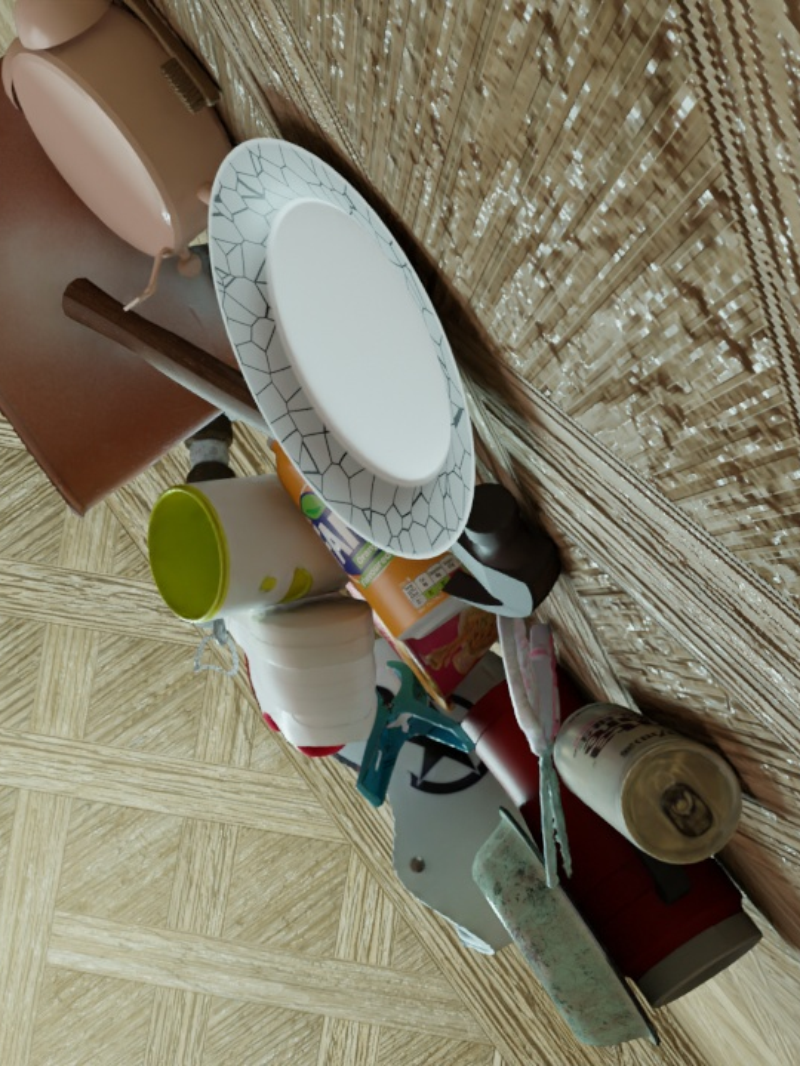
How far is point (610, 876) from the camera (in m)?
0.767
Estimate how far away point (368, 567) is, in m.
0.737
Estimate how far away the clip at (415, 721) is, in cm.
88.1
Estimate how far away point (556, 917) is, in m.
0.777
